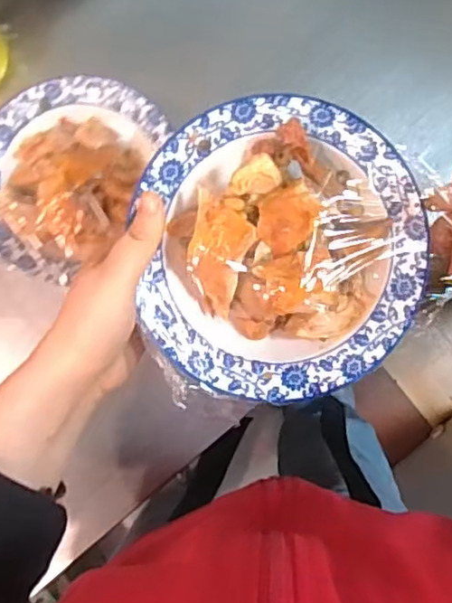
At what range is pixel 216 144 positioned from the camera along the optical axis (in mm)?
362

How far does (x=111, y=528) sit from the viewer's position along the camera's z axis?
0.557 m

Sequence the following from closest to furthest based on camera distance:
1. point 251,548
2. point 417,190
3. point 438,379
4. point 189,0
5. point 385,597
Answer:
point 385,597 → point 251,548 → point 417,190 → point 189,0 → point 438,379

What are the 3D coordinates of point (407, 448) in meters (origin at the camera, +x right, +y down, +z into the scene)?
(0.356, 0.283, 1.238)

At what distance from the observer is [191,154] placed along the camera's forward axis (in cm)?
36.1

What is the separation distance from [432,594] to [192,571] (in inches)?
3.78

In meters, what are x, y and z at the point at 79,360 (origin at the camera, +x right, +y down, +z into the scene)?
(-0.078, 0.030, 0.348)

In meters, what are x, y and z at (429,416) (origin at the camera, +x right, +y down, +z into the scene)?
(0.412, 0.227, 1.264)

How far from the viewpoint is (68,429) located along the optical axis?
1.207 ft

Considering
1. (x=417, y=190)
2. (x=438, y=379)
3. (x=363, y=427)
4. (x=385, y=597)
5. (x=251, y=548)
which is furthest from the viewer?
(x=438, y=379)

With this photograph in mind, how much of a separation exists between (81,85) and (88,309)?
0.261m

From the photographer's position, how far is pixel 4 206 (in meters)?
0.521

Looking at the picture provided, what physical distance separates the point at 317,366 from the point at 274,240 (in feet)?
0.264

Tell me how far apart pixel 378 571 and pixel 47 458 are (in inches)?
7.40

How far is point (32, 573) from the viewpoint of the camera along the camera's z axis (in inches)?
14.82

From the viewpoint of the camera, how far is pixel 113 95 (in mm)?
522

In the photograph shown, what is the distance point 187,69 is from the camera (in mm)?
736

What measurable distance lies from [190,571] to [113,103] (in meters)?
0.385

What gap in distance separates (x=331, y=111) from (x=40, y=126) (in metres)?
0.281

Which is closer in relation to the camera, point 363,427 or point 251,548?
point 251,548

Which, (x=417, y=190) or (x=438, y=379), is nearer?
(x=417, y=190)

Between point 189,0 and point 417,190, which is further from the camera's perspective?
point 189,0

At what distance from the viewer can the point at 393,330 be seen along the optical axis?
14.34 inches
